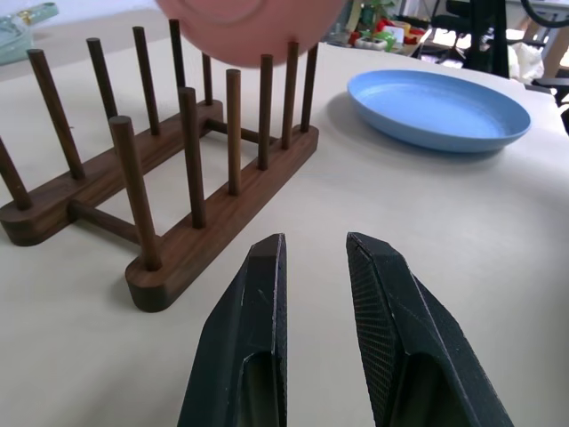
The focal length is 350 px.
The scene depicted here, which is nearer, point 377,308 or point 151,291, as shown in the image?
point 377,308

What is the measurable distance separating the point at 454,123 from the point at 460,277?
0.829 ft

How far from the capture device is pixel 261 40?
25.5 centimetres

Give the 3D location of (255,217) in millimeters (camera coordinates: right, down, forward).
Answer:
(-20, 2, 248)

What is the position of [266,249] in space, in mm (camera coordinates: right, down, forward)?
(-4, 8, 86)

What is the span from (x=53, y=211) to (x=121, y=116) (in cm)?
11.7

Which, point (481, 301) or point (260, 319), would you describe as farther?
point (481, 301)

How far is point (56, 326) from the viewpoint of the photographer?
0.169 meters

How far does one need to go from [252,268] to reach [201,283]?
0.130m

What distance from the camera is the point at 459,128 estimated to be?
1.294 ft

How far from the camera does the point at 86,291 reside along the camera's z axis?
0.187m

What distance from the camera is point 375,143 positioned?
35.0cm

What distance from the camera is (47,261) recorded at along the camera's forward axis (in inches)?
7.91

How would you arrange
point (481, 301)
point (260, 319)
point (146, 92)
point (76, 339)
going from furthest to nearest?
point (146, 92) > point (481, 301) > point (76, 339) > point (260, 319)

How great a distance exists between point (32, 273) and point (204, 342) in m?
0.179

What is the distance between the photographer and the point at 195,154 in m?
0.177

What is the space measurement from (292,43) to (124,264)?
182 mm

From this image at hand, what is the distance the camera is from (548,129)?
0.415m

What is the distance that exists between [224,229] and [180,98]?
0.084 metres

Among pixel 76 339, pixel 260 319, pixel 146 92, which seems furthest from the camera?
pixel 146 92

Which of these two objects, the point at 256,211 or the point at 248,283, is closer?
the point at 248,283

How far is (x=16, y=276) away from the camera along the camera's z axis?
0.191 metres

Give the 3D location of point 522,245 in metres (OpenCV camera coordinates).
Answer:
(0.169, 0.021, 0.247)
